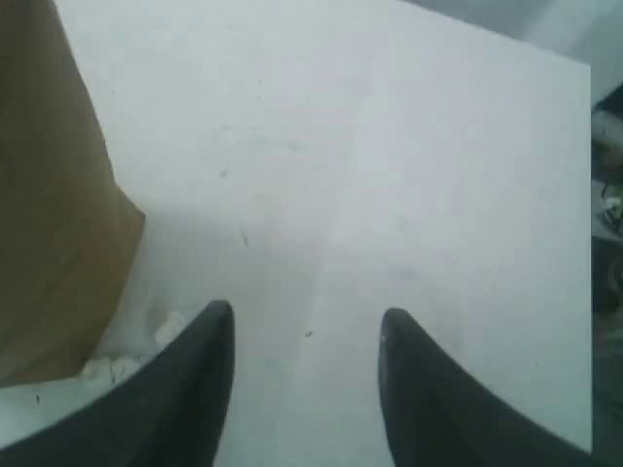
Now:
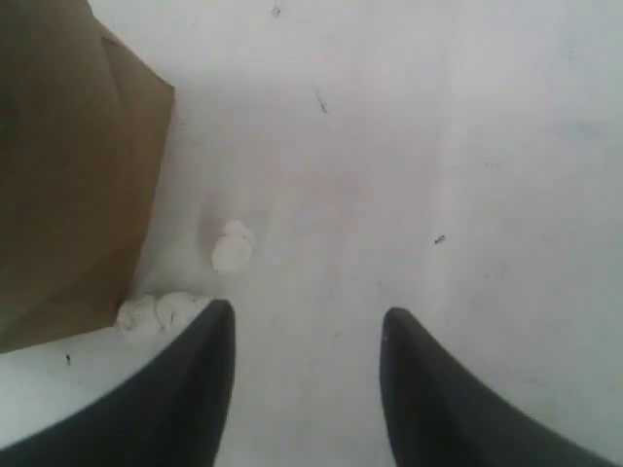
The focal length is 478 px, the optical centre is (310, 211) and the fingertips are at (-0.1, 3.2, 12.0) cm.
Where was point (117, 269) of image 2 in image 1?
[92, 336]
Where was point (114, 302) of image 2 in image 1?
[83, 358]
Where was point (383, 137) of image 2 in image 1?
[281, 264]
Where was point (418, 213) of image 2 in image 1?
[297, 315]
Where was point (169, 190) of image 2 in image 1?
[133, 285]
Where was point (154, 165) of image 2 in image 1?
[126, 268]
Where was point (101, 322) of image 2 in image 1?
[72, 372]
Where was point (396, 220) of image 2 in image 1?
[283, 318]
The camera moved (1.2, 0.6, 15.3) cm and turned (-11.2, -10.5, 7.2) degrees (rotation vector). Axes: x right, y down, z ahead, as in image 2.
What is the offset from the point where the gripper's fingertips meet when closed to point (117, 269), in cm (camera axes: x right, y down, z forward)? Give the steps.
Match in image 1: (92, 336)
Lens distortion: small
With the camera's turn undone = (92, 336) rotated by (11.2, 10.5, -7.2) degrees = (206, 254)
Shift in x = 206 - 117 = 89 px
Pixels from centre = 206 - 310 = -104 px
Depth = (focal length * move right - pixels from centre * move ahead) / shift = (478 * 1.2 - (-104) * 15.3) / 89 = (573.6 - (-1591.2)) / 89 = 2164.8 / 89 = 24.3 cm
Right of the camera = (x - centre x) * depth / focal length = (117 - 310) * 24.3 / 478 = -9.8 cm
Down from the camera = (y - centre y) * depth / focal length = (269 - 211) * 24.3 / 478 = 2.9 cm
Offset = (right, down, depth) - fingertips = (-9.8, 2.9, 24.3) - (-0.1, 3.2, 12.0) = (-9.7, -0.3, 12.3) cm
Between the fingers? no
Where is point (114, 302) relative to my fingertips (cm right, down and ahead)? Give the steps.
Match in image 1: (83, 358)
Lens distortion: small
With the camera's turn undone = (83, 358) rotated by (11.2, 10.5, -7.2) degrees = (202, 274)
Shift in x = 202 - 114 = 88 px
Pixels from centre = 202 - 310 = -108 px
Depth = (focal length * move right - pixels from centre * move ahead) / shift = (478 * 1.2 - (-108) * 15.3) / 88 = (573.6 - (-1652.4)) / 88 = 2226 / 88 = 25.3 cm
Right of the camera ≈ -10.2 cm
Down from the camera ≈ 4.7 cm
Offset = (right, down, depth) - fingertips = (-10.2, 4.7, 25.3) - (-0.1, 3.2, 12.0) = (-10.1, 1.5, 13.3) cm
Between the fingers? no
